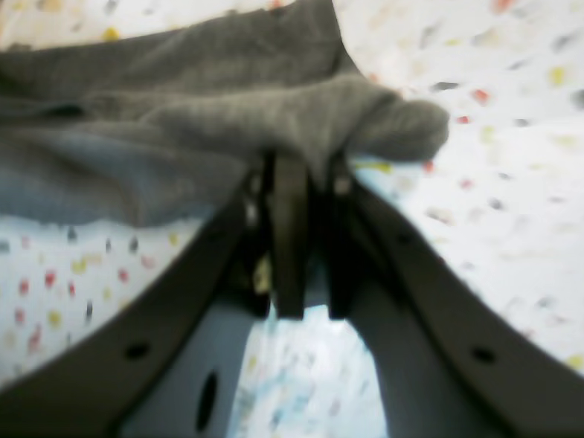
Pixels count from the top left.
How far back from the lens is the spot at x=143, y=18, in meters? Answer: 0.290 m
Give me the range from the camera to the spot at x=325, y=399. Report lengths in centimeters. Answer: 32.7 cm
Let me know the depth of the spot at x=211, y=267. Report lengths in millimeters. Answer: 79 mm
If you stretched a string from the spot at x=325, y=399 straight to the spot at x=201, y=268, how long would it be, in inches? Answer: 11.3 in
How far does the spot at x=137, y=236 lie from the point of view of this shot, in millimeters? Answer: 322 mm
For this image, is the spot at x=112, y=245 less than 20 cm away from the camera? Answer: no
